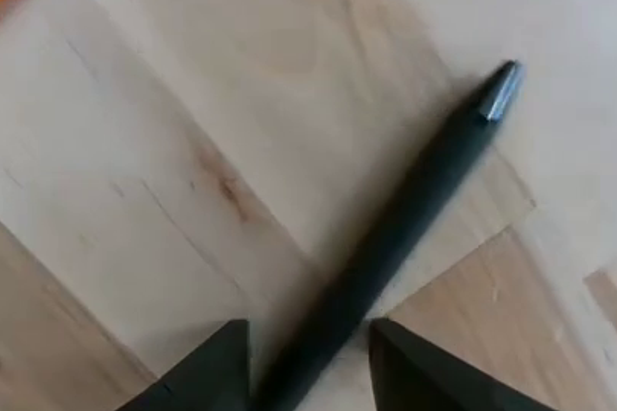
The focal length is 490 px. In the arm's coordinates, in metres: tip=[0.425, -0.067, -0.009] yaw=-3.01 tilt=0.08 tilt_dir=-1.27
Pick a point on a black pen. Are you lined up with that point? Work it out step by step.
Black pen: at (447, 160)
Going straight down, the gripper lands at: (314, 338)
Gap right in the picture ≈ 0.024 m
Gap up in the picture ≈ 0.039 m
Picture right, in the arm's axes = (cos(yaw), sin(yaw)) = (cos(-3.01), sin(-3.01)) = (-0.991, -0.131)
Picture up, in the arm's axes = (-sin(yaw), cos(yaw)) = (0.131, -0.991)
Move = gap right × picture right + gap up × picture up = 0.024 × (-0.991, -0.131) + 0.039 × (0.131, -0.991) = (-0.019, -0.042) m
Goal = tip + move = (0.425, -0.067) + (-0.019, -0.042) = (0.406, -0.109) m
Distance to move = √((-0.019)² + (-0.042)²) = 0.046 m
Lined up (within 0.02 m)? 0.046 ≥ 0.02, so no
